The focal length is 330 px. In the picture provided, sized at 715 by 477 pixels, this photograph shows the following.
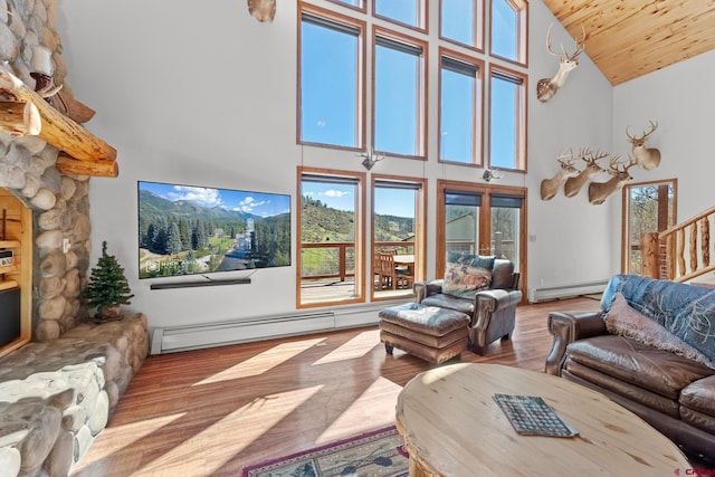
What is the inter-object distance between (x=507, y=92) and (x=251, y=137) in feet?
15.1

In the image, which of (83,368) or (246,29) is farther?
(246,29)

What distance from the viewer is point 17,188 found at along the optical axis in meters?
2.16

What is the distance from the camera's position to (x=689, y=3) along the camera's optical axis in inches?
197

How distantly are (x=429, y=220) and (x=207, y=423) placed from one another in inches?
149

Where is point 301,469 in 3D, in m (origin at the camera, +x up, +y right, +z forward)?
(-1.23, -0.30, 1.76)

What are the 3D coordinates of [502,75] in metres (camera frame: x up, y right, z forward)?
(2.84, 2.52, 5.73)

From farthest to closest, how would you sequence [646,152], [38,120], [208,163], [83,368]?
[646,152], [208,163], [83,368], [38,120]

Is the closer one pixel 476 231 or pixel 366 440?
pixel 366 440

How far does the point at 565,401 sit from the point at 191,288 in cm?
347

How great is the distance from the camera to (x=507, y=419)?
1.41m

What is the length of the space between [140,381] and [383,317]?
2.23 m

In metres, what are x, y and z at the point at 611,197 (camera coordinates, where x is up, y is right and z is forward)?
(0.85, 5.24, 6.79)

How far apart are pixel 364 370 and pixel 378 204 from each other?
2.40 metres

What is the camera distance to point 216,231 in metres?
3.56

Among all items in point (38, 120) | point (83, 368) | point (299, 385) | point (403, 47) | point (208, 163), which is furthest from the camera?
point (403, 47)

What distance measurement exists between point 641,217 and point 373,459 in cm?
738

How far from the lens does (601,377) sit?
2238mm

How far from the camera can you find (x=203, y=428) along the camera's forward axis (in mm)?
2154

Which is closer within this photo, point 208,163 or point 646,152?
point 208,163

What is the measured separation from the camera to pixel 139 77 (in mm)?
3398

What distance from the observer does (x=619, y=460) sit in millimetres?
1169

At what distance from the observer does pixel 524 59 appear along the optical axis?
5914 mm
